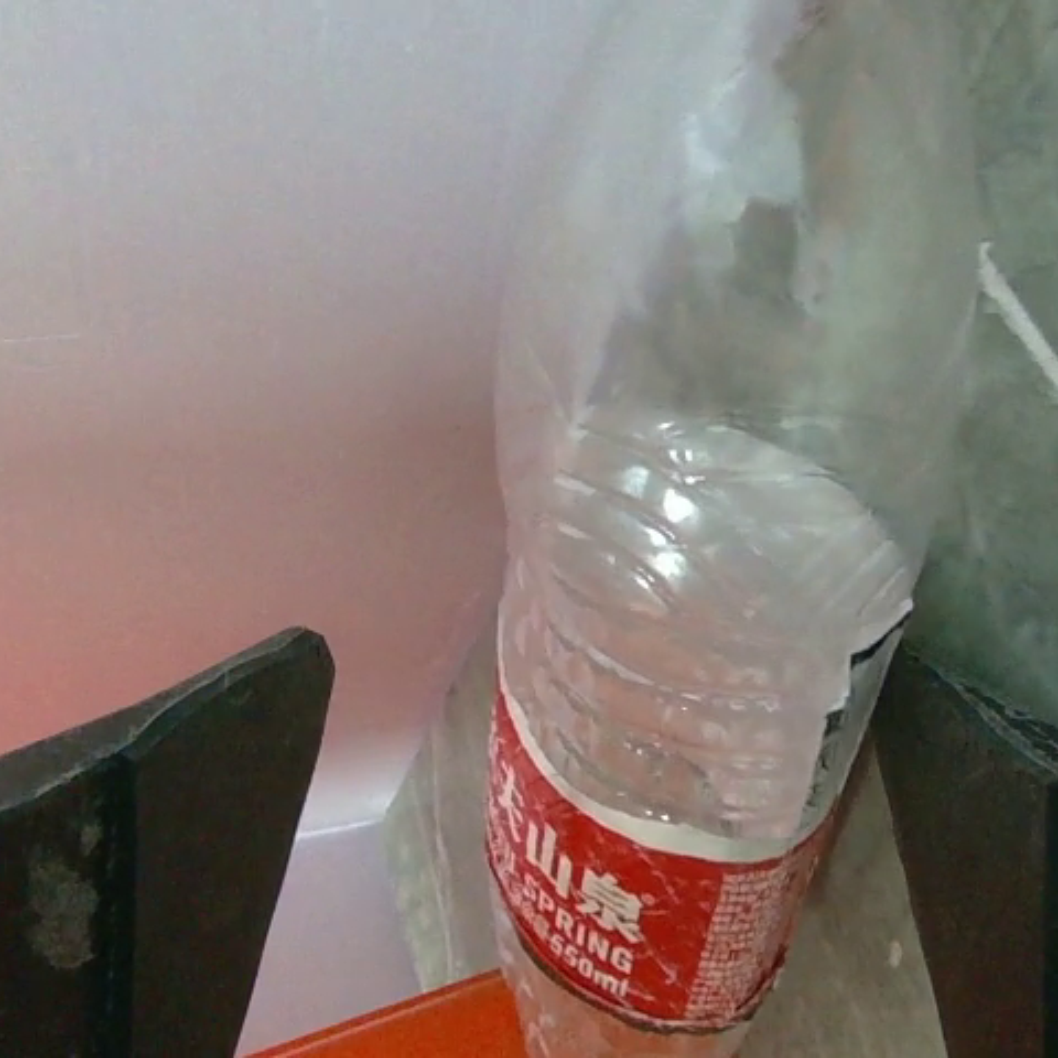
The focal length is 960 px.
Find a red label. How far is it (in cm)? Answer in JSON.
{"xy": [655, 926], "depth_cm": 14.5}
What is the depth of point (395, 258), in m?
0.169
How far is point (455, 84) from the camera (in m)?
0.141
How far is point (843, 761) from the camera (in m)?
0.139
